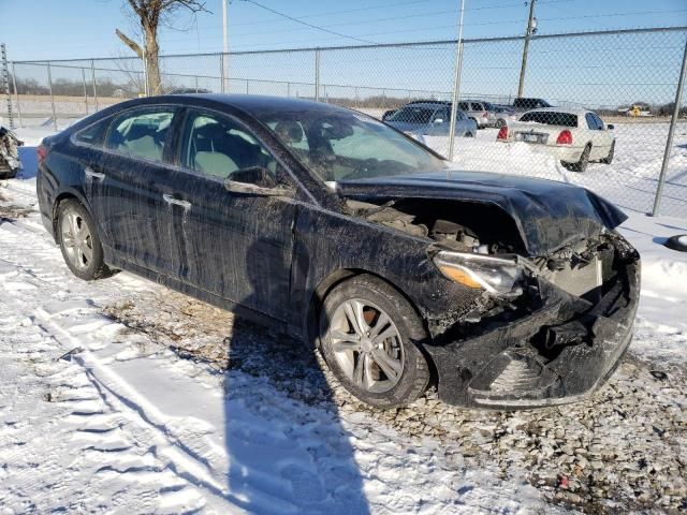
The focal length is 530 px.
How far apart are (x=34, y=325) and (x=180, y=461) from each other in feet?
6.75

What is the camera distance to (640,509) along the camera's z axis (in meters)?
2.26

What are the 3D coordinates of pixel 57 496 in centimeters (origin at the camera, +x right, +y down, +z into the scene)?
(-118, 99, 219)

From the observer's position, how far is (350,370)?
118 inches

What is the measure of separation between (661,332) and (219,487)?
347cm

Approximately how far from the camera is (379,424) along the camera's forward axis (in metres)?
2.80

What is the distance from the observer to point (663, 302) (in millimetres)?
4586

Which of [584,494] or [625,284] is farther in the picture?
[625,284]

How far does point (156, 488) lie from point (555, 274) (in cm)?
228

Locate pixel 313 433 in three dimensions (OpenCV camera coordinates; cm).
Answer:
(-15, 89, 267)

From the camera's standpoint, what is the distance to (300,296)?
309 centimetres

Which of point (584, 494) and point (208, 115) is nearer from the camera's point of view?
point (584, 494)

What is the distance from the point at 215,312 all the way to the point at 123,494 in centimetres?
209

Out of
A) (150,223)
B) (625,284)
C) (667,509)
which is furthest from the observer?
(150,223)

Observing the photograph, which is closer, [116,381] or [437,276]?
[437,276]

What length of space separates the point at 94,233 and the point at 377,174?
2.53 metres

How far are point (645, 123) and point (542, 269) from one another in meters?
13.2

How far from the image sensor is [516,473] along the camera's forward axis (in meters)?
2.46

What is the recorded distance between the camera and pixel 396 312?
267cm

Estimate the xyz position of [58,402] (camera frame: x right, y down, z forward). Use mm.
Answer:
(-1526, 779, 2844)

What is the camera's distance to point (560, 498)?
230 cm

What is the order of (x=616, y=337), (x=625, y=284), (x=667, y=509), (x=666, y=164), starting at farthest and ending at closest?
(x=666, y=164)
(x=625, y=284)
(x=616, y=337)
(x=667, y=509)

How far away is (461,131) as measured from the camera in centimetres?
1480
